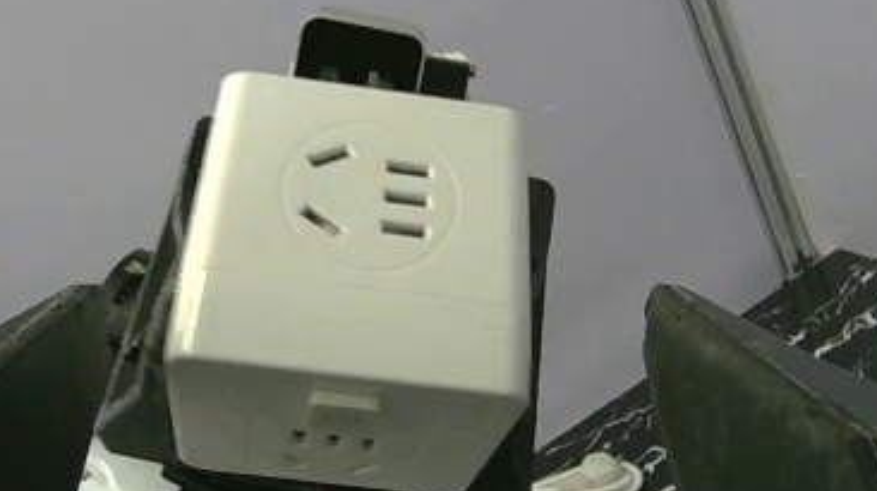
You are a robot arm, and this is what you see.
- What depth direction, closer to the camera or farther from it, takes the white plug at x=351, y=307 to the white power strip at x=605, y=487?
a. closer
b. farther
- b
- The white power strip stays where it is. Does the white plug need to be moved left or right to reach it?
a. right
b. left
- a
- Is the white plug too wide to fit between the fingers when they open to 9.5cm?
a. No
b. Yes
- a
